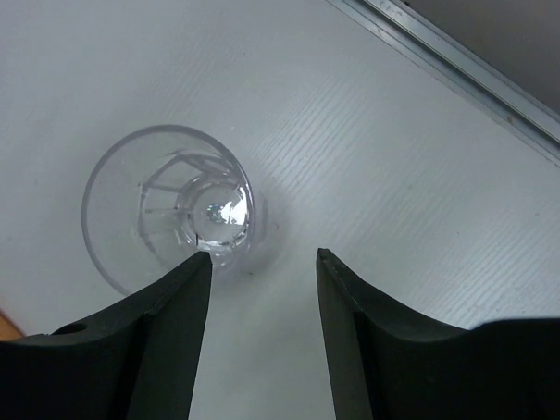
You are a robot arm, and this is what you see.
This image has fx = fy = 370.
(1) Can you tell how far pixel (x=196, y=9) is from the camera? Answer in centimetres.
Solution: Roughly 25.5 centimetres from the viewpoint.
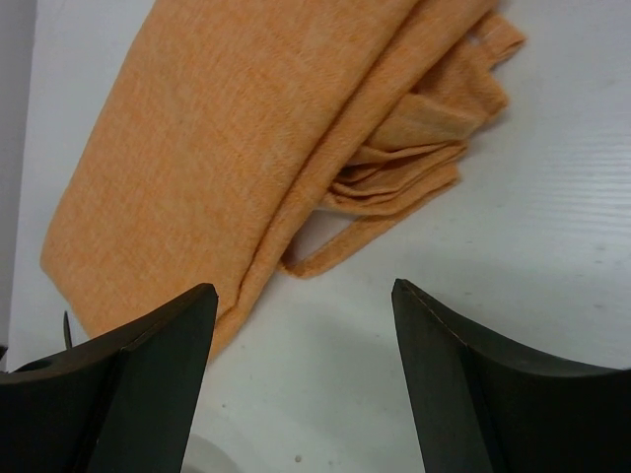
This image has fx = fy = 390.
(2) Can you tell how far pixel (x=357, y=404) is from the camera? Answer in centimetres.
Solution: Roughly 21.4 centimetres from the viewpoint.
